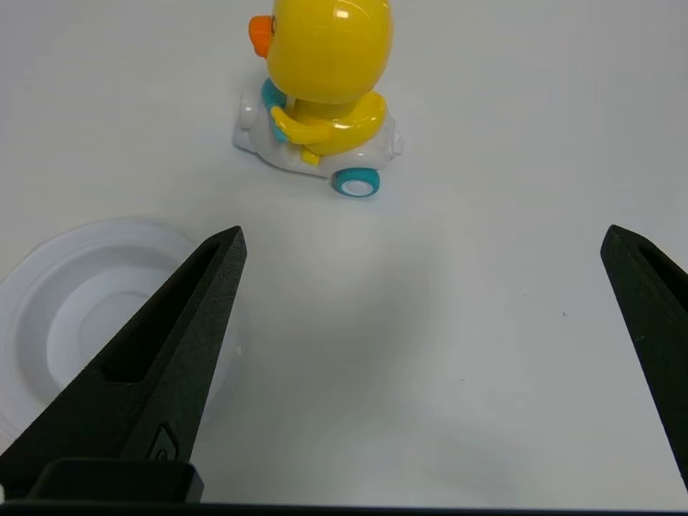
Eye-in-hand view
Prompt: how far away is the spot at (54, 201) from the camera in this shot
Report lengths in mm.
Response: 265 mm

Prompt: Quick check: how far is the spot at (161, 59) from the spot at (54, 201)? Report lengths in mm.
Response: 111 mm

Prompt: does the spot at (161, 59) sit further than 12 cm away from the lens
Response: Yes

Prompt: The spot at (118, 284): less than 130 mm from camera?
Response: No

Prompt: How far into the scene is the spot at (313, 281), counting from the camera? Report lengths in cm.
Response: 25.9 cm

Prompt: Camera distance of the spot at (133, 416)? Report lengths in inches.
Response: 2.7 in

